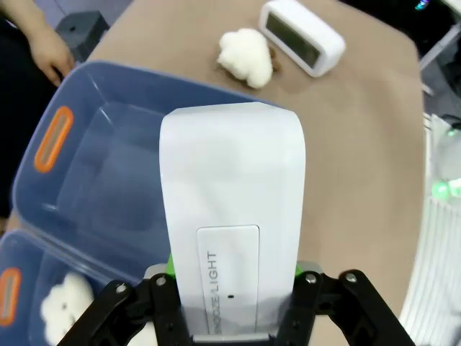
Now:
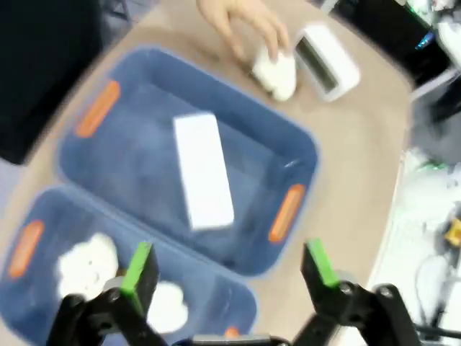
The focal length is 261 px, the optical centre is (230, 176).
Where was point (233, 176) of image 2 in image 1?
hidden
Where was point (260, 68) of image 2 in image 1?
[225, 54]
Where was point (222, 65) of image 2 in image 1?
[187, 62]
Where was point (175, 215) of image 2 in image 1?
[152, 242]
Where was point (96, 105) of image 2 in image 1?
[47, 138]
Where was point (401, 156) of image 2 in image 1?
[427, 122]
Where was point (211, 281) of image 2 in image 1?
hidden
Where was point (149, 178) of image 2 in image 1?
[119, 204]
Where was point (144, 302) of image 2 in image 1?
on the gripper
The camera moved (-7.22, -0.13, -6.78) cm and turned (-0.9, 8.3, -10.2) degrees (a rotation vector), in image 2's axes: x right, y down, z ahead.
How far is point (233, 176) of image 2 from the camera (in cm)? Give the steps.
Match in image 1: hidden, so can't triangulate
Estimated depth ≈ 38.3 cm
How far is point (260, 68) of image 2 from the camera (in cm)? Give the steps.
Match in image 1: (225, 54)
Lens distortion: too large to triangulate
Estimated depth ≈ 39.7 cm
